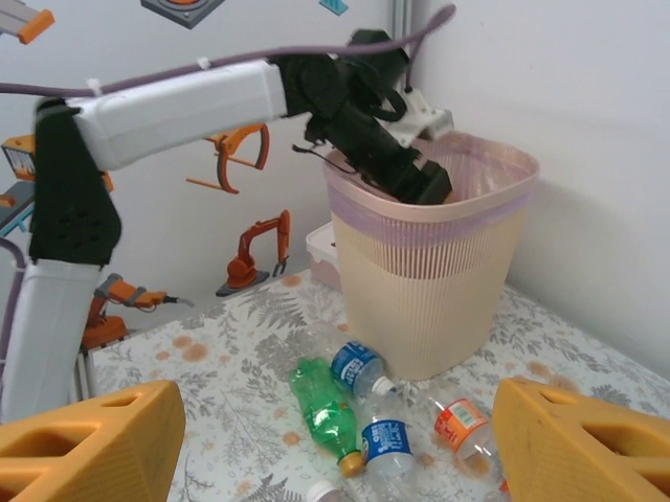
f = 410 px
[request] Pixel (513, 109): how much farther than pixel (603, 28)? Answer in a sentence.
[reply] The offset in depth of pixel (513, 109) relative to pixel (603, 28) is 151 mm.
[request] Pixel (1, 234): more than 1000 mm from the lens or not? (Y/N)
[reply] N
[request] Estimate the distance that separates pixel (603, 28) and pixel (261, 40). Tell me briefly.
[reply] From pixel (603, 28) to pixel (261, 40) it is 521 mm.
